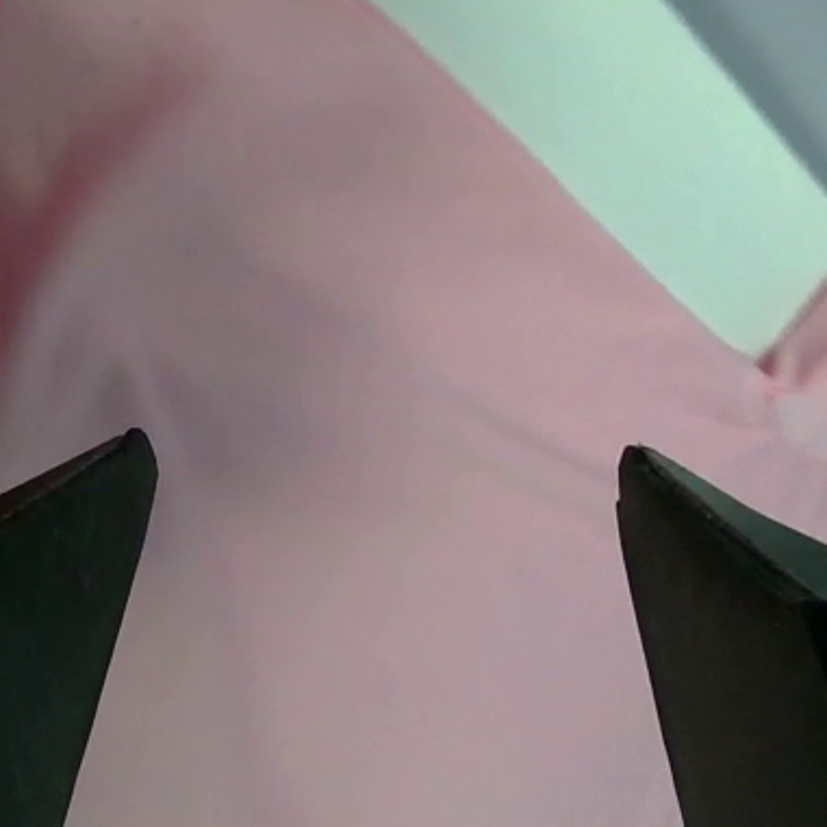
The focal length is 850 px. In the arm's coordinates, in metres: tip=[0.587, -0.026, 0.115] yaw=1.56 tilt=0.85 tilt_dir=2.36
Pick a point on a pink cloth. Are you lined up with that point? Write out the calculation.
Pink cloth: at (242, 233)
Spot straight below the gripper: (162, 334)
Error right in the picture ≈ 0.024 m
Error up in the picture ≈ 0.024 m
Picture right, in the arm's axes = (cos(yaw), sin(yaw)) = (cos(1.56), sin(1.56)) = (0.011, 1.000)
Picture up, in the arm's axes = (-sin(yaw), cos(yaw)) = (-1.000, 0.011)
Move = error right × picture right + error up × picture up = 0.024 × (0.011, 1.000) + 0.024 × (-1.000, 0.011) = (-0.024, 0.024) m
Goal = tip + move = (0.587, -0.026) + (-0.024, 0.024) = (0.563, -0.002) m
Length of the move = √((-0.024)² + 0.024²) = 0.034 m
Lined up (within 0.02 m)? 0.034 ≥ 0.02, so no
